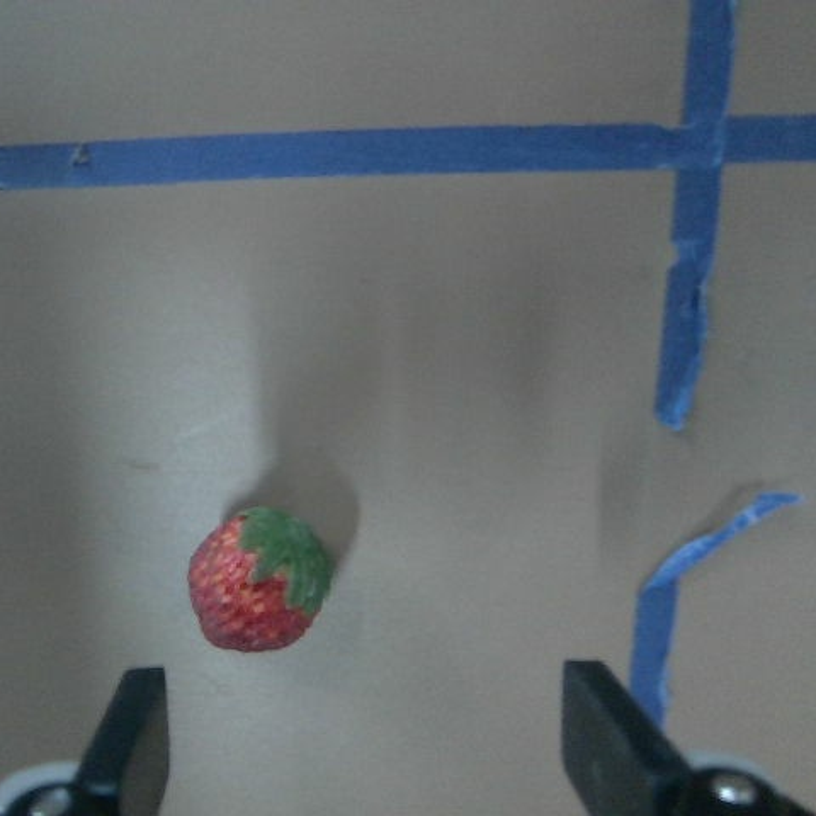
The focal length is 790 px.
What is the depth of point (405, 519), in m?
0.193
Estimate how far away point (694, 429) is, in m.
0.184
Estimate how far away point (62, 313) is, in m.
0.188
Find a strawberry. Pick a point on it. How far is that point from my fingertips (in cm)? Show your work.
Where the fingertips would meet: at (361, 694), depth ~ 16.0 cm
Strawberry: at (262, 568), depth ~ 17.2 cm
Forward = object depth - fingertip depth = 17.2 - 16.0 = 1.2 cm
Right of the fingertips ~ -2.1 cm
Down from the fingertips ~ -2.3 cm
Straight-line distance = sqrt(forward**2 + right**2 + down**2) = sqrt(1.2**2 + (-2.1)**2 + (-2.3)**2) = 3.3 cm
